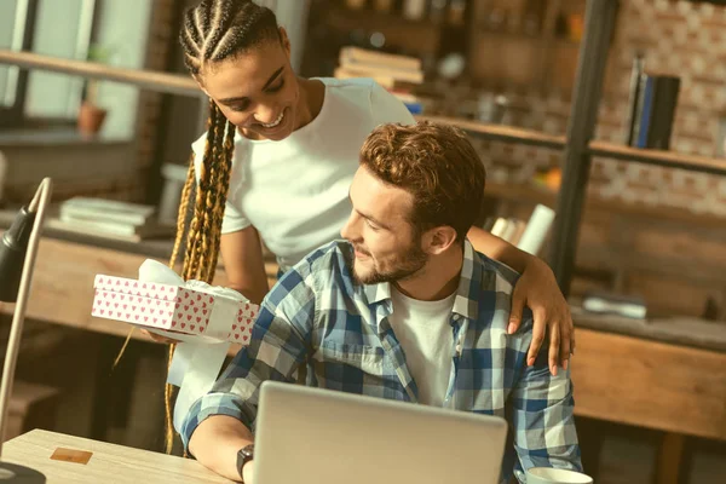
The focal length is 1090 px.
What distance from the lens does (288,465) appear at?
1.25 m

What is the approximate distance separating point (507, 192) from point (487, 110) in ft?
8.89

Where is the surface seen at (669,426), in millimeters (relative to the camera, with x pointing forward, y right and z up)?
(3104, 871, -524)

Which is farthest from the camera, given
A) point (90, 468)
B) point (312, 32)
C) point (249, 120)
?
point (312, 32)

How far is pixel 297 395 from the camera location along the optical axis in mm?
1228

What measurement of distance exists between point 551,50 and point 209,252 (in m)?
4.85

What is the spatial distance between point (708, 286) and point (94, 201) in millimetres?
3945

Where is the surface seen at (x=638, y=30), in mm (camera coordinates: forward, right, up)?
(6473, 1630, 1250)

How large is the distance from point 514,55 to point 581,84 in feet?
12.4

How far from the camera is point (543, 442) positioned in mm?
1810

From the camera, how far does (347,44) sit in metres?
6.60

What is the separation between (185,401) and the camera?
178 centimetres

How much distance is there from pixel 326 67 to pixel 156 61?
4.36 feet

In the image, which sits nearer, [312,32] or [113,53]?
[113,53]

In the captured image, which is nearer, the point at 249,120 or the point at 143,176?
the point at 249,120

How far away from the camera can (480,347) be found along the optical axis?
1842mm

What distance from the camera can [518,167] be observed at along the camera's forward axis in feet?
21.9

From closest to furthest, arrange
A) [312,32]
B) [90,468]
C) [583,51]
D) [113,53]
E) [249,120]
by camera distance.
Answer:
[90,468] < [249,120] < [583,51] < [113,53] < [312,32]

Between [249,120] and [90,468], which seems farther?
[249,120]

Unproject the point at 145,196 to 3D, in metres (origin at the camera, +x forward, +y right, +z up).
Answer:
(5.07, -1.01, 0.21)

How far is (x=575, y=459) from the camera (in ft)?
5.93

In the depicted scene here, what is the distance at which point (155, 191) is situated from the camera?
5078mm

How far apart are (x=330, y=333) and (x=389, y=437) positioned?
0.64 m
